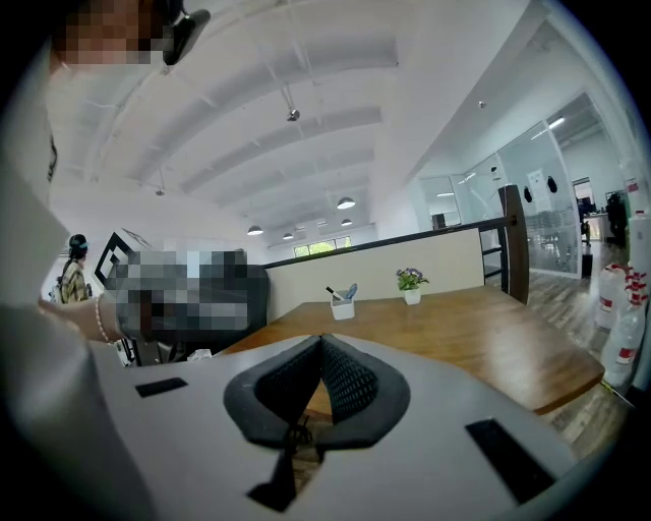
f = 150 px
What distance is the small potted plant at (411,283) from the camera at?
It's 54.2 centimeters away.

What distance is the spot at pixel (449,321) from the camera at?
It's 37.2 centimeters away.

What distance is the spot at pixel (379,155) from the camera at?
It's 342.2 centimeters away.

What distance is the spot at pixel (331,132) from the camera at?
It's 284.9 centimeters away.

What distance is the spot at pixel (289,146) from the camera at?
It's 300.9 centimeters away.

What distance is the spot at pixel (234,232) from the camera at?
It's 497.1 centimeters away.

